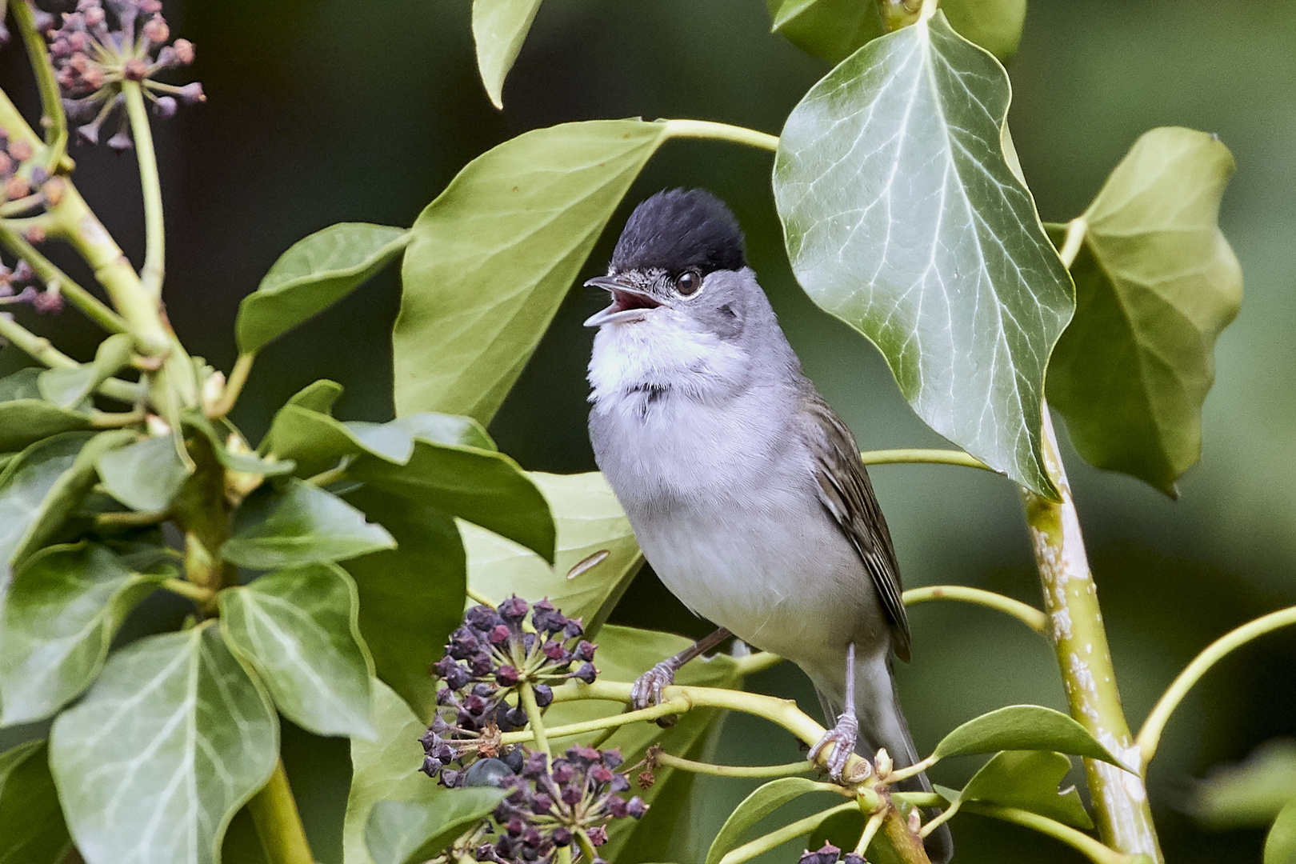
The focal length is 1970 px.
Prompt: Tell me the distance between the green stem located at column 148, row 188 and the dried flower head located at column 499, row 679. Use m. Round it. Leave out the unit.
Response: 0.11

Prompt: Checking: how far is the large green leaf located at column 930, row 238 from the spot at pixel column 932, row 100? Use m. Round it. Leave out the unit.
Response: 0.03

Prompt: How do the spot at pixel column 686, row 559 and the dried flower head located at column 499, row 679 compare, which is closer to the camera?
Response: dried flower head located at column 499, row 679

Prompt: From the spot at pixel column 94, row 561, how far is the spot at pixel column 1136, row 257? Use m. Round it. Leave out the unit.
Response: 0.28

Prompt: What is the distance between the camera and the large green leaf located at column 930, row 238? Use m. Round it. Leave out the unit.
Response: 0.38

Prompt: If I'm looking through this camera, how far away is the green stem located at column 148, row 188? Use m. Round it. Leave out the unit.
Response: 0.34

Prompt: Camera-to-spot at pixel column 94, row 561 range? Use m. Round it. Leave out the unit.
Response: 0.32

